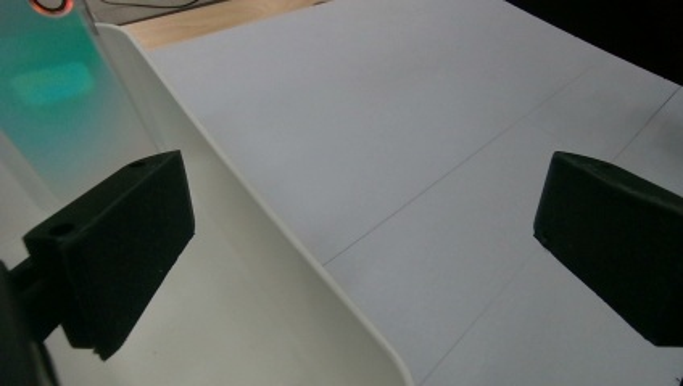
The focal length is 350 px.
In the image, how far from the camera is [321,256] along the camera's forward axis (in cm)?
24.4

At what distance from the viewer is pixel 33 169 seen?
23.2cm

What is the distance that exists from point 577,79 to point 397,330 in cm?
41.1

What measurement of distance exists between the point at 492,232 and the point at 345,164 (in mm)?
130

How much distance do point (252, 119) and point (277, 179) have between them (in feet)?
0.246

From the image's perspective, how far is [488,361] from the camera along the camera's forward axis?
0.214 meters

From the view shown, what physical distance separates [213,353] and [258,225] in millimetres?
86

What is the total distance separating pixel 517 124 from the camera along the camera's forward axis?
0.365m

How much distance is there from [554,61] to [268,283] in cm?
46.8

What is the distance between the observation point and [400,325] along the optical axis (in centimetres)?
22.1

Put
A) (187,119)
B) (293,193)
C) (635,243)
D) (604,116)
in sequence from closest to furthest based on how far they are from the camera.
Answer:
(635,243), (187,119), (293,193), (604,116)

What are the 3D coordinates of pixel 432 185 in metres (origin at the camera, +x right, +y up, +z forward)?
(0.077, 0.006, 0.298)

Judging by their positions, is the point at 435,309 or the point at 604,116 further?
the point at 604,116

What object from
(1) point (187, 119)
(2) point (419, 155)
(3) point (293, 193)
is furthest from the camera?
(2) point (419, 155)

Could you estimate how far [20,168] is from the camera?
230 mm

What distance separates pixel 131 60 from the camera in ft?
0.734

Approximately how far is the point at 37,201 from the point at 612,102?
57.6 centimetres

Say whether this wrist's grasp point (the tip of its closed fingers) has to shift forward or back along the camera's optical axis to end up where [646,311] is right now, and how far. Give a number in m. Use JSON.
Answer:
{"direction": "back", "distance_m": 0.044}

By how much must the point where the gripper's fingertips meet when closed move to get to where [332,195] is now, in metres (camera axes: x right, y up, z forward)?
(-0.012, -0.006, 0.170)

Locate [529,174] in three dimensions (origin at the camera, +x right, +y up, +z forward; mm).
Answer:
(173, 17, 321)

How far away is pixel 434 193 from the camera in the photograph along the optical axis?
29.2 cm

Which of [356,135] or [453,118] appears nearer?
[356,135]

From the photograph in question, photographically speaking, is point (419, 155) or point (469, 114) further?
point (469, 114)

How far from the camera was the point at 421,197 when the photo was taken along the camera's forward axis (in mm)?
289

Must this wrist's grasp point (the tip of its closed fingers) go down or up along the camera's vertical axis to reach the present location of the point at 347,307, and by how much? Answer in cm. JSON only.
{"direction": "down", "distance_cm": 4.7}

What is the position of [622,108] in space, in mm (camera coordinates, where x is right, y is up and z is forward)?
(331, 100, 409)

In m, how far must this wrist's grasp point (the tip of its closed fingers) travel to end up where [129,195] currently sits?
0.062
